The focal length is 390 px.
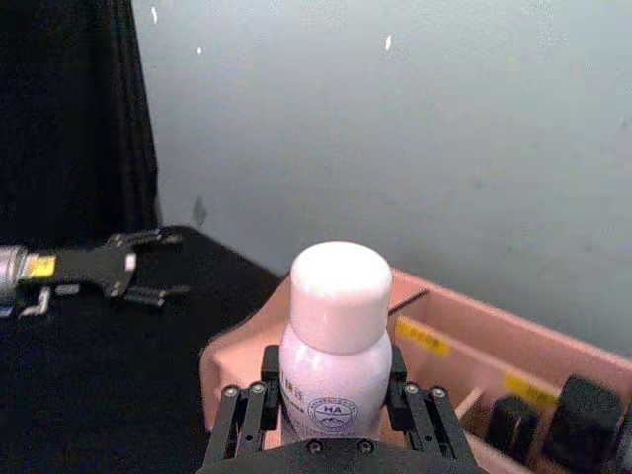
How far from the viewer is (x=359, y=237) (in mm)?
535

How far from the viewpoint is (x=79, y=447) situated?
0.34 metres

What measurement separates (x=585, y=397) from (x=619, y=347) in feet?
0.55

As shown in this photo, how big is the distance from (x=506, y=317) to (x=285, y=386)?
0.819ft

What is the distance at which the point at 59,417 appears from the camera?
14.77 inches

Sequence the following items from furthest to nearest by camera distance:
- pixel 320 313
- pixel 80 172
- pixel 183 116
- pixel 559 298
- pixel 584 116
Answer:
pixel 80 172 → pixel 183 116 → pixel 559 298 → pixel 584 116 → pixel 320 313

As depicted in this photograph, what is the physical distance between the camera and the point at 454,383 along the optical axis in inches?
12.06

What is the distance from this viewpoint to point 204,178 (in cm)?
82.4

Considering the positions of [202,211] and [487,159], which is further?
[202,211]

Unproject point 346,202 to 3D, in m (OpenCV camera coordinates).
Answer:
(0.045, -0.047, 0.540)

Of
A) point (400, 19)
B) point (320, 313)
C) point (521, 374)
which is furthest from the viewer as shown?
point (400, 19)

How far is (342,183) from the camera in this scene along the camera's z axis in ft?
1.76

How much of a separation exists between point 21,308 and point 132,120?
0.70 metres

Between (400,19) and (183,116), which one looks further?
(183,116)

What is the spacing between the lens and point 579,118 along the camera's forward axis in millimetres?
321

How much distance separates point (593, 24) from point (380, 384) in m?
0.34

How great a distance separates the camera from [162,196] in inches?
39.88

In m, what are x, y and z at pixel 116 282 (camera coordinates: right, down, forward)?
(-0.190, 0.044, 0.371)

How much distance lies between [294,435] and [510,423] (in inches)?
6.51

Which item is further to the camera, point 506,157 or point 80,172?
point 80,172

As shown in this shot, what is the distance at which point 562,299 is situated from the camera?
0.36 m

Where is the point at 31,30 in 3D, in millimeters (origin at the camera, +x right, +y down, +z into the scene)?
(-570, -418, 777)

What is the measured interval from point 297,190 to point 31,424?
0.43 m
